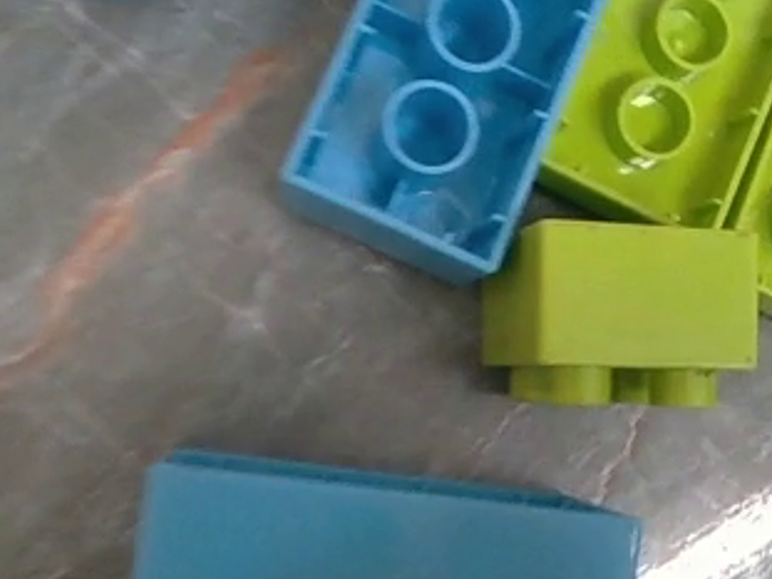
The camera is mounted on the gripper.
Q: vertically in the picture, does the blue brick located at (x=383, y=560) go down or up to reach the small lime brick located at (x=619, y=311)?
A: Up.
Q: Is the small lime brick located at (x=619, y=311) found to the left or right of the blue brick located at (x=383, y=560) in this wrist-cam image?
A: Right.
